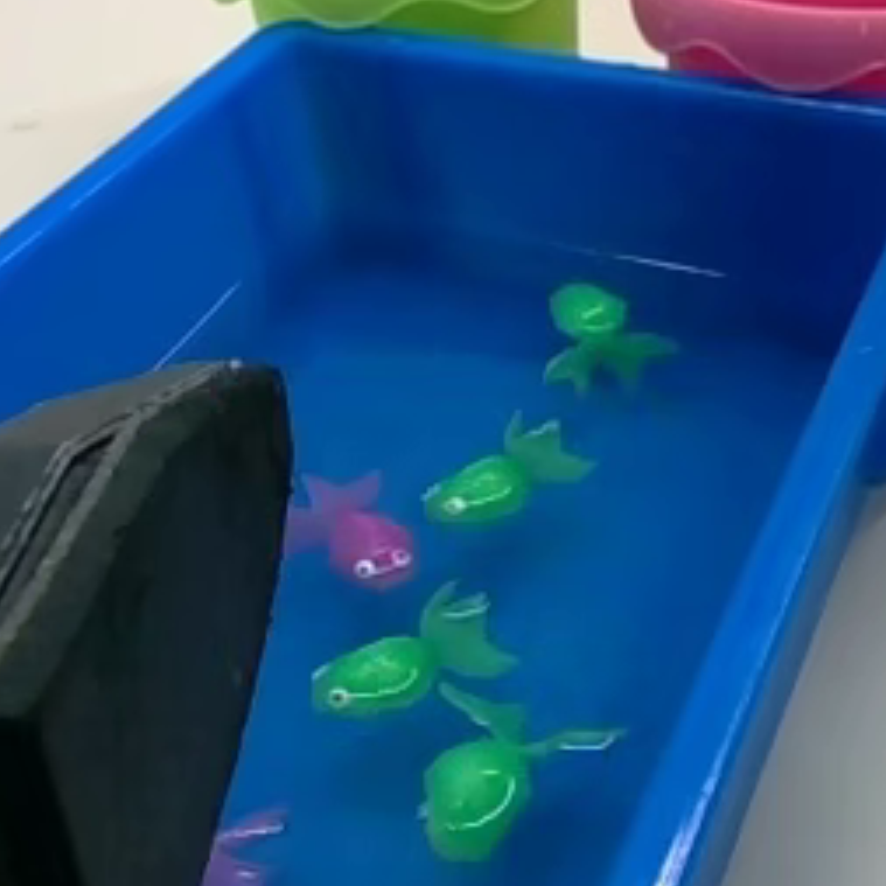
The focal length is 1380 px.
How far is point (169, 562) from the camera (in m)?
0.072
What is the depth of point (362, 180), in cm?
37.1
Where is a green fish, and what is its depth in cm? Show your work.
Pixel: (383, 677)
Endpoints: (314, 698), (484, 624)
Apparent size = √((484 - 314)² + (698 - 624)²) = 185 px
True size ≈ 3.6 cm
Distance = focal length × true size / apparent size = 1380 × 3.6 / 185 = 26.9 cm
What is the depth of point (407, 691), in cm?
26.0
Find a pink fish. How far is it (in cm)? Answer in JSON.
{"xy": [372, 555], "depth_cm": 29.2}
